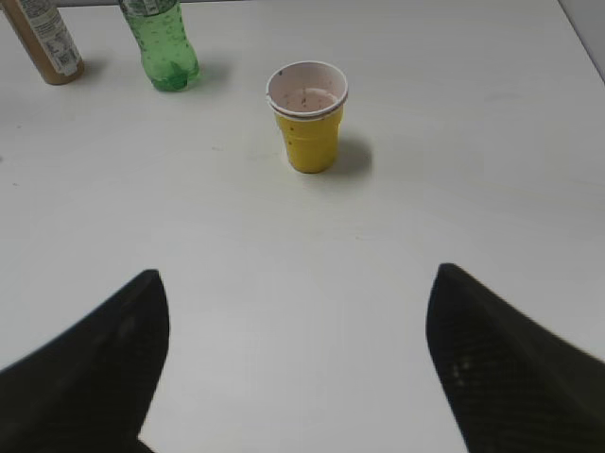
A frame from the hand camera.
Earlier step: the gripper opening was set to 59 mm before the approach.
Query: Report the depth value at the cup at (308,118). [meters]
Result: 0.374 metres
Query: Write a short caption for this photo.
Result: Gripper facing items on a table
Query: Please identify which of the spot at (409,347) and the spot at (217,216) is nearest the camera.
Result: the spot at (409,347)
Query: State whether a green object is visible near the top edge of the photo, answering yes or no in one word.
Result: Yes
Query: how far is it the cup at (308,118) to the spot at (473,38)
[meters]
Result: 0.295 metres
Query: At what distance from the camera does the spot at (243,260) appear, in meters?
Result: 0.386 metres
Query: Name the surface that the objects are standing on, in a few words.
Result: a white tabletop
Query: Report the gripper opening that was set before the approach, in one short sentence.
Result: The gripper opening was set to 59 mm.
